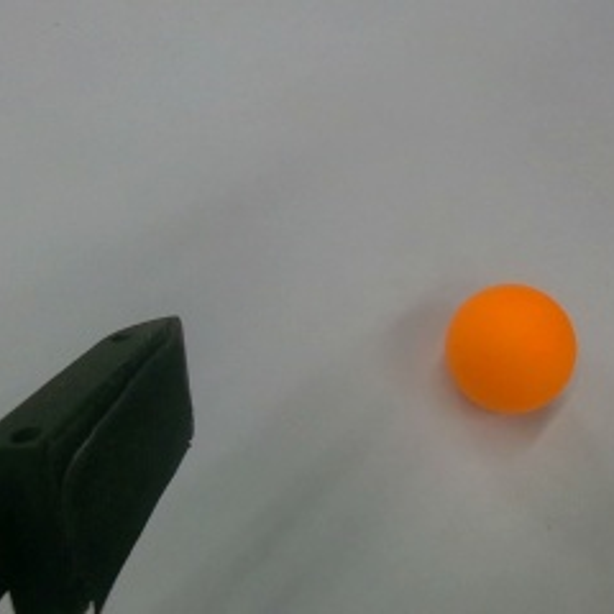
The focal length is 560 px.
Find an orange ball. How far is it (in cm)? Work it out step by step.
Position in the image: (510, 338)
Edge pixels: (446, 349), (574, 349)
Apparent size = 574 − 446 = 128 px
Actual size ≈ 3.7 cm
Depth = focal length × actual size ÷ apparent size = 560 × 3.7 ÷ 128 = 16.2 cm
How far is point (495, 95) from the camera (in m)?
0.279
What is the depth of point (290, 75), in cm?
26.3
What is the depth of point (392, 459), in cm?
16.6
